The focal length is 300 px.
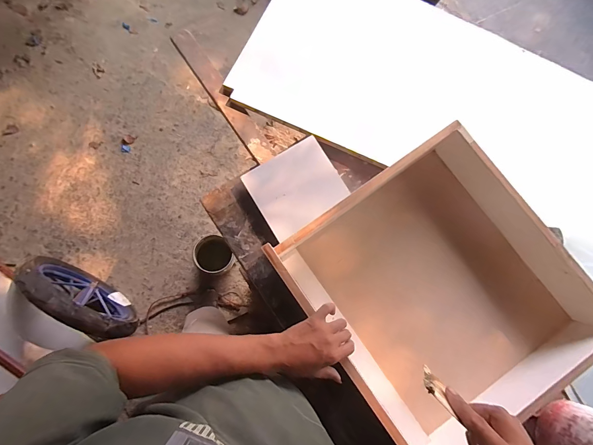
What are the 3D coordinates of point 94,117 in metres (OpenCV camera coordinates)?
(-1.160, -0.598, 1.723)

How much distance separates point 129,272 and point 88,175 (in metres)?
0.575

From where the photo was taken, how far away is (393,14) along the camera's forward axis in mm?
1053

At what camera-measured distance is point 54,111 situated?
1.668 m

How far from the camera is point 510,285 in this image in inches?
25.23

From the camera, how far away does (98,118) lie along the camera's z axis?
1732 millimetres

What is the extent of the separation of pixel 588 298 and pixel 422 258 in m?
0.301

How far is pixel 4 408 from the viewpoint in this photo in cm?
28.0

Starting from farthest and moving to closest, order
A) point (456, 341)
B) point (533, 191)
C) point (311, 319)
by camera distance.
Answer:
point (533, 191)
point (456, 341)
point (311, 319)

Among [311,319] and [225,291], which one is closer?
[311,319]

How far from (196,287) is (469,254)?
1.246 meters

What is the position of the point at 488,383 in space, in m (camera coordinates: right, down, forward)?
(0.406, 0.342, 0.624)

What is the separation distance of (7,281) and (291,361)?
145.8cm

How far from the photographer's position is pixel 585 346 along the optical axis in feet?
1.874

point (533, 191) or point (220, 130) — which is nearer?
point (533, 191)

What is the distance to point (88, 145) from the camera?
5.495 feet

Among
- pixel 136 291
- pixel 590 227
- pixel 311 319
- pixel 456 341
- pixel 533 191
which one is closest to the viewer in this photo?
pixel 311 319

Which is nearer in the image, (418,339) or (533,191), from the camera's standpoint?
(418,339)

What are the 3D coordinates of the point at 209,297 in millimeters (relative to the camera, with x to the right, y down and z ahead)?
(-433, 375, 1468)

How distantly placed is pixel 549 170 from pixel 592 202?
14.9 cm

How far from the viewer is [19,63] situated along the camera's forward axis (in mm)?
1719

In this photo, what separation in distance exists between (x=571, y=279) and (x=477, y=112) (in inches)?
27.59

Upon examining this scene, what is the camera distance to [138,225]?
157.1cm
